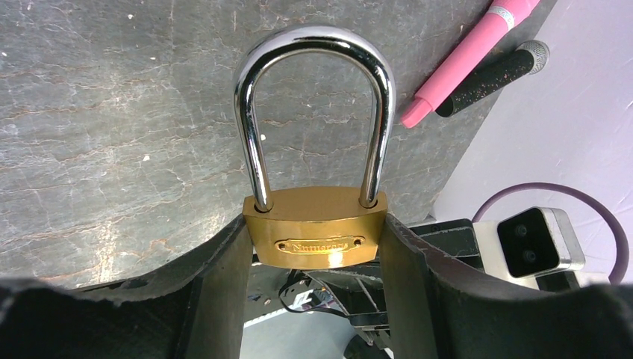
**Question:** Does a 9 cm opening suffice to grasp the brass lock across its width?
a. No
b. Yes
**Answer:** b

**Question:** In this image, which is closer: the steel shackle or the brass lock?
a. the steel shackle
b. the brass lock
**Answer:** a

